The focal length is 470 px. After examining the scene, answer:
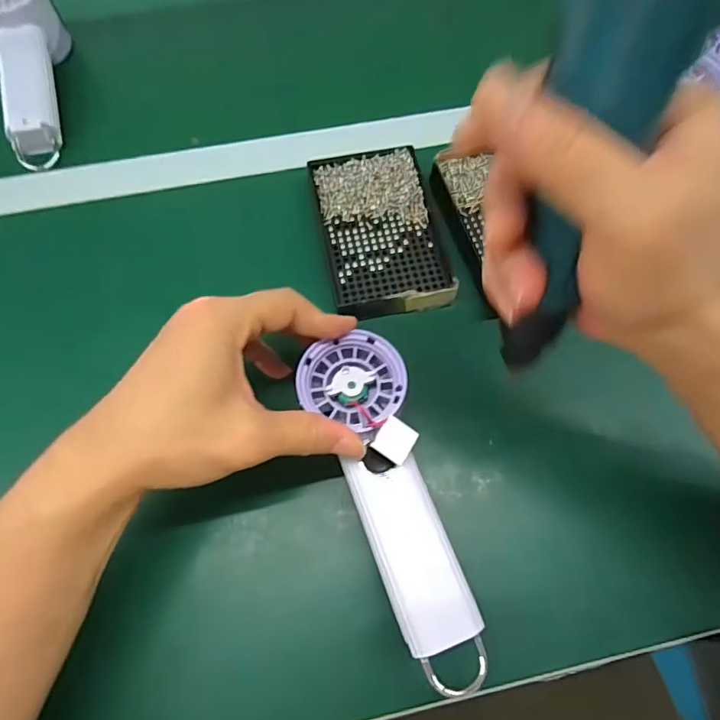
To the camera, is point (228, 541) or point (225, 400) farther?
point (228, 541)

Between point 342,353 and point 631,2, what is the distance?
0.662 feet

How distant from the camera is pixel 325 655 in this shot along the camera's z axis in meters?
0.33

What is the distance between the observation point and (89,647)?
267 mm

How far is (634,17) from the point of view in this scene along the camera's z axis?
0.14m

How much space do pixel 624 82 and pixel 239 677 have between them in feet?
1.22

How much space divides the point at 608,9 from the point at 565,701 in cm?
52.9

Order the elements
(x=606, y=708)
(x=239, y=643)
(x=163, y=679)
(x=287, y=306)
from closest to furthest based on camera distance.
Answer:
1. (x=287, y=306)
2. (x=163, y=679)
3. (x=239, y=643)
4. (x=606, y=708)

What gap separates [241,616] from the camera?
0.32m

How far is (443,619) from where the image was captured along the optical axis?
24.1cm

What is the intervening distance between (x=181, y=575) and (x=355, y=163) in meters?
0.33

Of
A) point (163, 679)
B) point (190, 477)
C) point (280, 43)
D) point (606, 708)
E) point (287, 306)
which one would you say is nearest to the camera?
point (190, 477)

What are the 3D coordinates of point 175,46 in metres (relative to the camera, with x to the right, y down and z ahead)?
(-0.208, -0.354, 0.532)

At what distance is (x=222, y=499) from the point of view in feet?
1.23

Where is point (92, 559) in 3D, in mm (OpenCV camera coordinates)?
(-122, 91, 216)

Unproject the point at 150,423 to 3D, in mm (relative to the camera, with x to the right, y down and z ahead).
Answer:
(-93, 28, 209)

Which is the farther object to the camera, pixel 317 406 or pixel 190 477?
pixel 317 406

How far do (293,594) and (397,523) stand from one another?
134mm

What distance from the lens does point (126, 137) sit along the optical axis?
53.8 cm

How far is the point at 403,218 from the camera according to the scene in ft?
1.20

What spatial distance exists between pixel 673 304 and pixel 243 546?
303mm

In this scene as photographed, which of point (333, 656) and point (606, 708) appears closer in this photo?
point (333, 656)

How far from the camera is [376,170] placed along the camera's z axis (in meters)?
0.38
